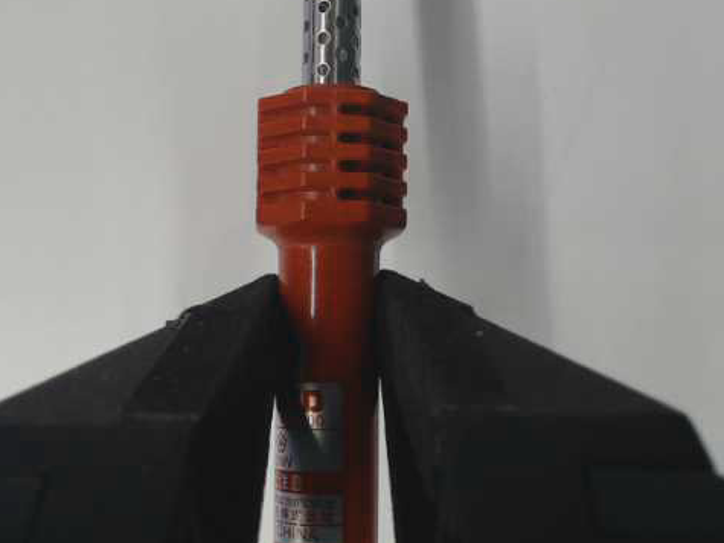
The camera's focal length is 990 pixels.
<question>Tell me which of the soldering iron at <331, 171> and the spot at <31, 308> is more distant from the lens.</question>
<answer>The spot at <31, 308>.</answer>
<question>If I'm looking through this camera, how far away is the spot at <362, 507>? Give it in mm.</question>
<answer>149 millimetres.</answer>
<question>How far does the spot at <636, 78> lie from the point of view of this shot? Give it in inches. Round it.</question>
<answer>8 inches.</answer>
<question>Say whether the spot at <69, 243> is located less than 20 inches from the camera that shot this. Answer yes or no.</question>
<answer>Yes.</answer>
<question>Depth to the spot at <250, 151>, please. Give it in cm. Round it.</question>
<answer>20 centimetres.</answer>
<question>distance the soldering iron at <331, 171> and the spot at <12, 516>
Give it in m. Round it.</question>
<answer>0.09 metres.</answer>
